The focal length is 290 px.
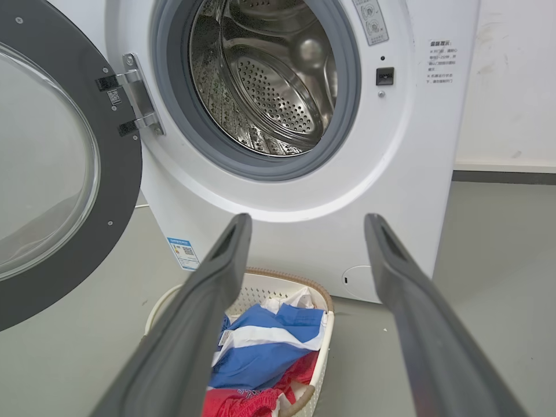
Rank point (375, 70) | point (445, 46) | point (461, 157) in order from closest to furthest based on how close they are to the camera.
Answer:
point (445, 46)
point (375, 70)
point (461, 157)

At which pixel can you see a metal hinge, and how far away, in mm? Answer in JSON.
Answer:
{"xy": [136, 92], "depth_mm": 512}

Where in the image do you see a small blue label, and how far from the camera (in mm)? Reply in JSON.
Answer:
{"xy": [184, 254], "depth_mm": 748}

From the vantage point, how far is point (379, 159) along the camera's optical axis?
424 millimetres

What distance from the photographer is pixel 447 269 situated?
2.201ft

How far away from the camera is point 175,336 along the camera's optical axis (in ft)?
0.22

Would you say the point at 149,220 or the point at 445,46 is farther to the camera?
the point at 149,220

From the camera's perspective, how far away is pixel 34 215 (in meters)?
0.47

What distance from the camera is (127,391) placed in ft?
0.18

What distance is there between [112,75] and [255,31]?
0.43 m

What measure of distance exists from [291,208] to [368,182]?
163 millimetres

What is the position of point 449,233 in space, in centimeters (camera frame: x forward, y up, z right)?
(76.3, -7.1, 48.4)

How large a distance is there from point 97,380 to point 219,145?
554mm

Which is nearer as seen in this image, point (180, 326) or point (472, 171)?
point (180, 326)

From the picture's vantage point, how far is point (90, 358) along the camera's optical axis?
2.181 feet

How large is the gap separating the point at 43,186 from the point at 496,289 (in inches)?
35.17

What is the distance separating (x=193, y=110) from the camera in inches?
21.47

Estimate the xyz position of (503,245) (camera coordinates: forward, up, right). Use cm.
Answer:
(69.4, -9.8, 59.4)

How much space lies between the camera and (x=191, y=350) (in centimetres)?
6.7
